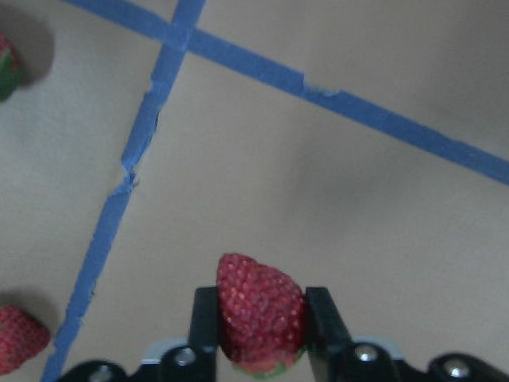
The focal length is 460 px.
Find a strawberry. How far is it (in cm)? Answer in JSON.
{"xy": [261, 302], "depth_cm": 13.5}
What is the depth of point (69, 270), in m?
0.223
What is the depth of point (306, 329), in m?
0.146
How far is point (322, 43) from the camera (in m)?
0.187
